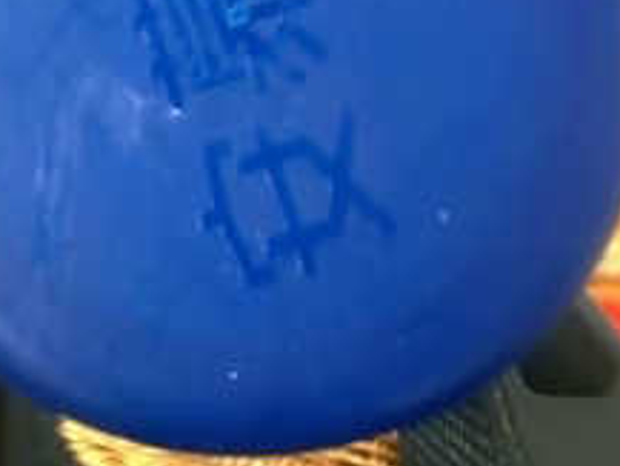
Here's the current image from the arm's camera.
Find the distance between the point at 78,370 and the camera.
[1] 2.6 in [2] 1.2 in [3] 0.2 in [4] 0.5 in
1
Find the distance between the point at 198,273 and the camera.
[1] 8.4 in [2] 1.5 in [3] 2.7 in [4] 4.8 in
3
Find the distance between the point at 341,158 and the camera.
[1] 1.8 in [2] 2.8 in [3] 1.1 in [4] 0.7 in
2
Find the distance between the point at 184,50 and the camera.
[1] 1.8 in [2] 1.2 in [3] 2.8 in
3
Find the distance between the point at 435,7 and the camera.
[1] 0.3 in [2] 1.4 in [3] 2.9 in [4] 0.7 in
3
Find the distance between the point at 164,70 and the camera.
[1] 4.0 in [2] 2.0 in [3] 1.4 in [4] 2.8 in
4
